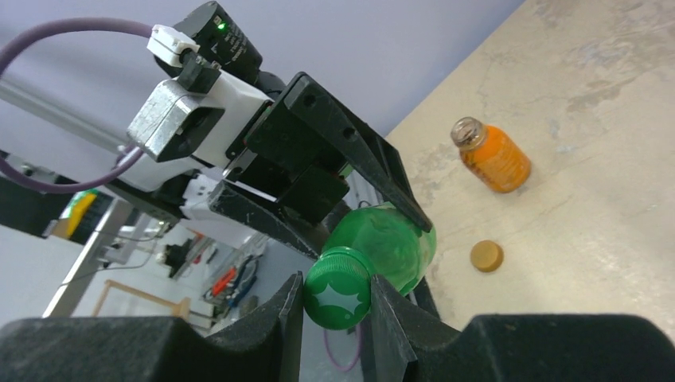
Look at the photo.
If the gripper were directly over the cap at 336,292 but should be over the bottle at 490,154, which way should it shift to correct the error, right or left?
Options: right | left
right

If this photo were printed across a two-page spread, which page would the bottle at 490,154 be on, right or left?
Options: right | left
right

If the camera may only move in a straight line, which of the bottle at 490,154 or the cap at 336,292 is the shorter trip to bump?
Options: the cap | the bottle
the cap

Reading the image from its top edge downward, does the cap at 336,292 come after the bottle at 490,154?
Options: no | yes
yes

